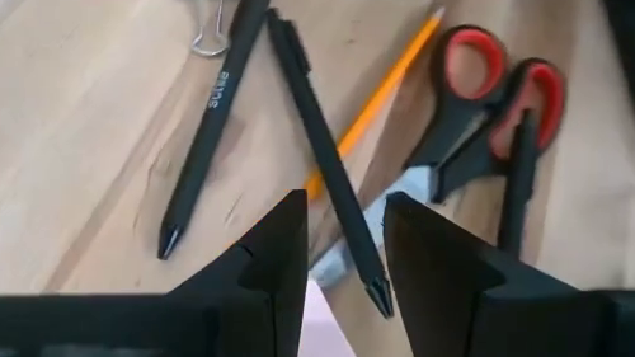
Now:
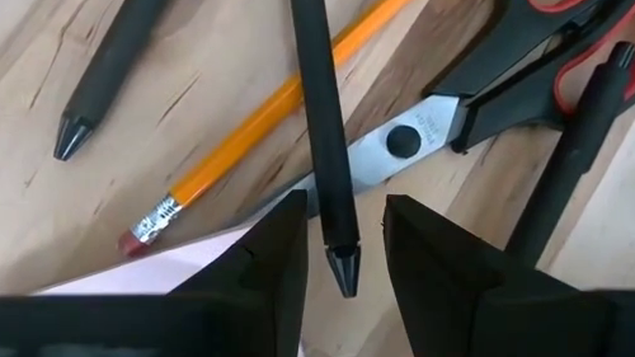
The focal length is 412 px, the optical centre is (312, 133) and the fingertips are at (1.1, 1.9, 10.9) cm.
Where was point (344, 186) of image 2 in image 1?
[365, 235]
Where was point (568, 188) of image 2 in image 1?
[520, 214]
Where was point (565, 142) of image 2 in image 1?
[510, 183]
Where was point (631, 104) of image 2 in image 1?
[547, 149]
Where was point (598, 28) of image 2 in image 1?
[509, 103]
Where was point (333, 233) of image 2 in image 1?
[366, 271]
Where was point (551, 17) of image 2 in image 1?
[476, 101]
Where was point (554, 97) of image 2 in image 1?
[493, 153]
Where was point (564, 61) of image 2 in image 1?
[493, 127]
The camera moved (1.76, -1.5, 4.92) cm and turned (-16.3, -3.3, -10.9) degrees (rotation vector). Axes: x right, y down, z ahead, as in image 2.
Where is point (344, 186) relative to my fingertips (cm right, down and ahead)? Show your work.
Same point in image 1: (365, 235)
Lens distortion: small
Corrected for the turn = (365, 235) rotated by (16.3, 3.3, 10.9) degrees = (378, 127)
Disparity in y = 127 - 186 = -59 px
Pixels from centre = 127 - 133 = -6 px
Depth = (focal length * move down - pixels from centre * move ahead) / disparity = (412 * (-1.5) - (-6) * 4.92) / (-59) = (-618 - (-29.52)) / (-59) = -588.48 / (-59) = 10.0 cm
Right of the camera = (x - centre x) * depth / focal length = (344 - 312) * 10.0 / 412 = 0.8 cm
Down from the camera = (y - centre y) * depth / focal length = (186 - 133) * 10.0 / 412 = 1.3 cm
Offset = (right, down, depth) - fingertips = (0.8, 1.3, 10.0) - (1.1, 1.9, 10.9) = (-0.3, -0.6, -0.9) cm
Between the fingers? yes
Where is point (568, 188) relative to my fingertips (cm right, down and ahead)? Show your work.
Same point in image 1: (520, 214)
Lens distortion: small
Corrected for the turn = (520, 214) rotated by (16.3, 3.3, 10.9) degrees = (536, 137)
Disparity in y = 137 - 188 = -51 px
Pixels from centre = 137 - 133 = 4 px
Depth = (focal length * move down - pixels from centre * move ahead) / disparity = (412 * (-1.5) - 4 * 4.92) / (-51) = (-618 - 19.68) / (-51) = -637.68 / (-51) = 12.5 cm
Right of the camera = (x - centre x) * depth / focal length = (568 - 312) * 12.5 / 412 = 7.8 cm
Down from the camera = (y - centre y) * depth / focal length = (188 - 133) * 12.5 / 412 = 1.7 cm
Offset = (right, down, depth) - fingertips = (7.8, 1.7, 12.5) - (1.1, 1.9, 10.9) = (6.7, -0.2, 1.6) cm
Between the fingers? no
